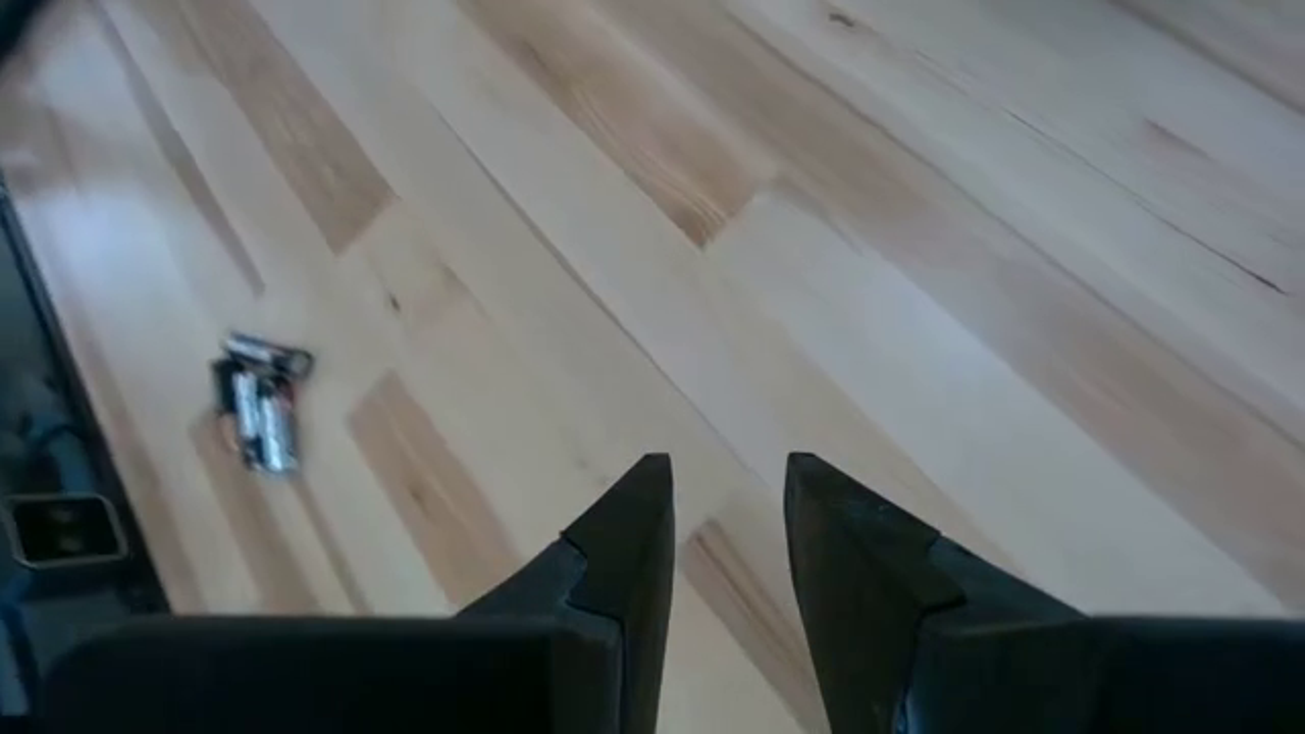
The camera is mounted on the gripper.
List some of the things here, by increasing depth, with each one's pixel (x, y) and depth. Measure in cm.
silver battery: [276, 408], 32.2 cm
silver battery: [296, 363], 33.0 cm
silver battery: [245, 384], 33.1 cm

